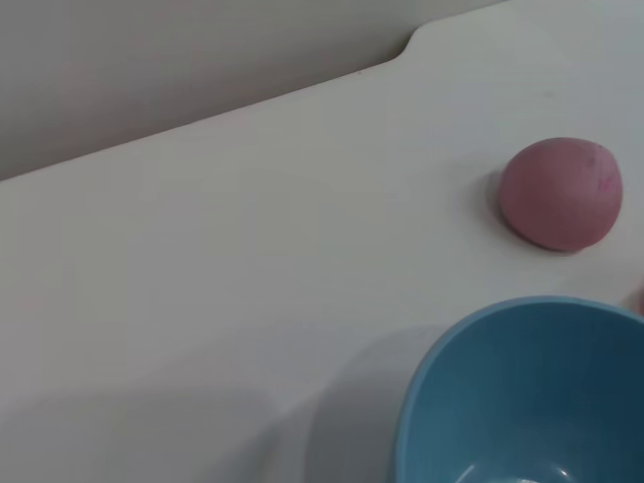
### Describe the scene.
A blue bowl, cut off by the edge of the photo, sits on a plain white surface at the lower right. A rounded, dusky pink object lies beyond it, and a bit of something reddish shows at the right edge. A pale grey area runs along the top left, and soft shadows fall to the left of the bowl.

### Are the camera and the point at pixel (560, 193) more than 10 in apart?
Yes

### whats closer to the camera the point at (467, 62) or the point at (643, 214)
The point at (643, 214)

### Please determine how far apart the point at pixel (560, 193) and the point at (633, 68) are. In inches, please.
9.1 in

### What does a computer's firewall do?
Filters network traffic to block unwanted connections

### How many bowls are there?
Just one

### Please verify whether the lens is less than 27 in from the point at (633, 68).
Yes

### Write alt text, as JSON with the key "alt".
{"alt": "A blue bowl and a rounded pink object on a white surface"}

